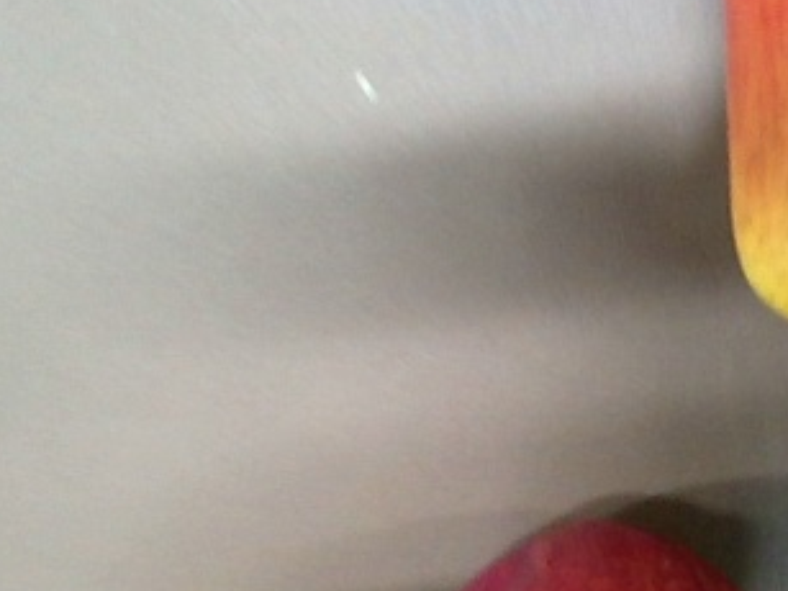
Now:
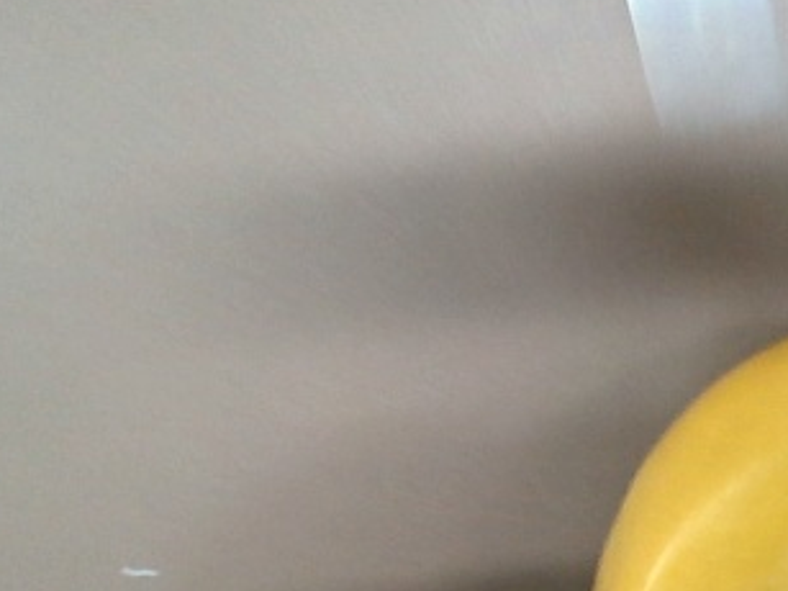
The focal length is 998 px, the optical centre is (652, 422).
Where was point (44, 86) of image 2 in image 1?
out of view
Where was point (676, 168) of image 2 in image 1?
out of view
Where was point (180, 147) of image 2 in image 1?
out of view
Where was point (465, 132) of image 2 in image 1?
out of view
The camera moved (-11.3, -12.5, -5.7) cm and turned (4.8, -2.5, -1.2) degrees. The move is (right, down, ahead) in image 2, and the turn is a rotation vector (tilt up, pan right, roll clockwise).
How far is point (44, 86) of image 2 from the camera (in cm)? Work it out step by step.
Match in image 1: out of view, so can't triangulate
Depth by eye ≈ 18.7 cm
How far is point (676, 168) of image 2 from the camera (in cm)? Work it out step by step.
Match in image 1: out of view, so can't triangulate
Depth by eye ≈ 18.3 cm
